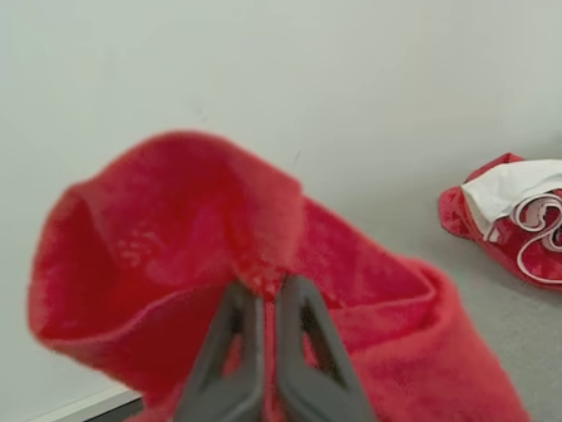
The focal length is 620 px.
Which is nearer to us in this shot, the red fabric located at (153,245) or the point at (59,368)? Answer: The red fabric located at (153,245)
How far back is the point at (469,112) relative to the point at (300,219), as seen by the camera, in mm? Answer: Roughly 942 millimeters
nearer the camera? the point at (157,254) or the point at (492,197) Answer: The point at (157,254)
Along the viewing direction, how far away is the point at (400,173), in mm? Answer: Roughly 1003 millimeters
